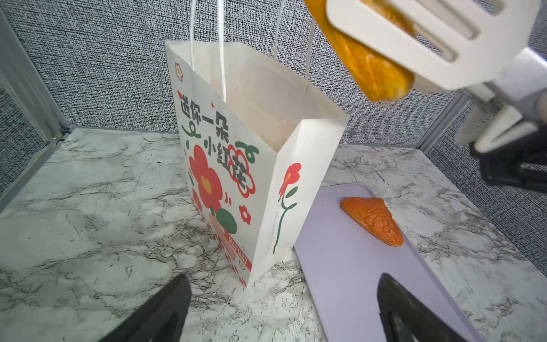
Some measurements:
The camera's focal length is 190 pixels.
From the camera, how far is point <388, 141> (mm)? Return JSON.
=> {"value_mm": 752}
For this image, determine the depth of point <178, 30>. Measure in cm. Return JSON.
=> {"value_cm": 41.4}
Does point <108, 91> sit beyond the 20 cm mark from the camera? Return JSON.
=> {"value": true}
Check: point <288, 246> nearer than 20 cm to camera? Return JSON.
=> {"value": false}
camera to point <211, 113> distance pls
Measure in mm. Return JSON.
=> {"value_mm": 190}
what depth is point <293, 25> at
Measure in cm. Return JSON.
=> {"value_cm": 45.3}
